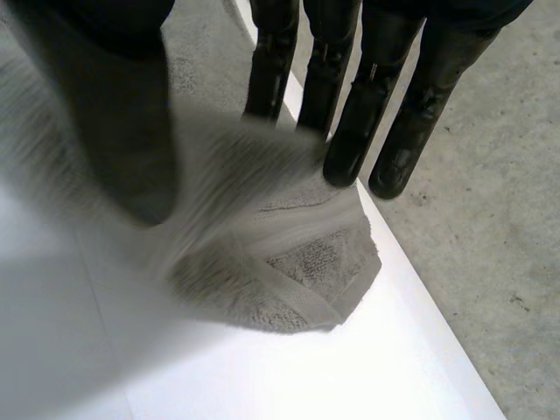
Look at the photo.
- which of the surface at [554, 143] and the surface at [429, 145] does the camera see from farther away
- the surface at [429, 145]
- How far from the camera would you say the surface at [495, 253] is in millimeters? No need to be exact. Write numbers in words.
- five hundred twenty-three millimetres
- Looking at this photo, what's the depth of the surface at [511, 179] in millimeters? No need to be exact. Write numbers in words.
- five hundred fifteen millimetres
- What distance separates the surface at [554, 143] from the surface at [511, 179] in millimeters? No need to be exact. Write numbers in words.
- seventy-one millimetres
